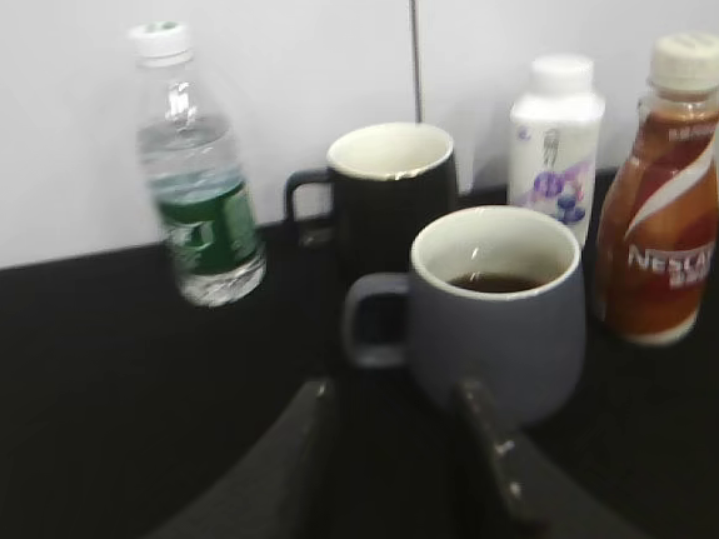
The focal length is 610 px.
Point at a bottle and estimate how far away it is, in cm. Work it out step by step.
Location: (184, 138)
Endpoints: (155, 23), (225, 302)
Size in the image = √((225 − 155)² + (302 − 23)²) = 288 px
Real size ≈ 24.1 cm
Depth = focal length × real size / size in the image = 610 × 24.1 / 288 = 51.0 cm
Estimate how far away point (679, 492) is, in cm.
37.1
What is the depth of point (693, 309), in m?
0.459
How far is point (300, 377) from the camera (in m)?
0.485
